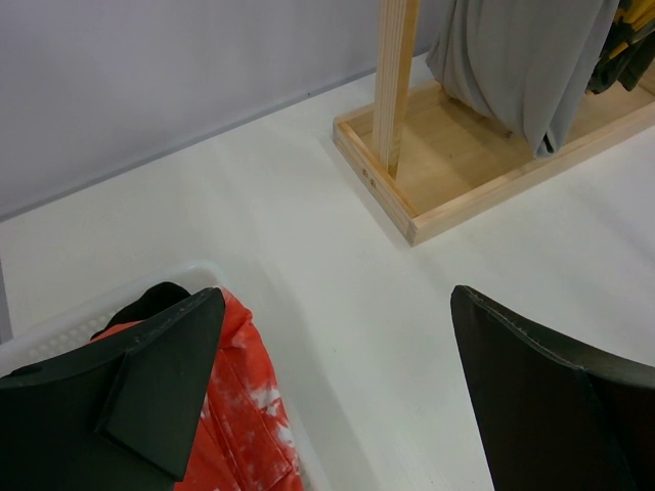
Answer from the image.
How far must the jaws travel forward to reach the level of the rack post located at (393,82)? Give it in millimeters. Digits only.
351
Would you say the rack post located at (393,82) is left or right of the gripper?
right
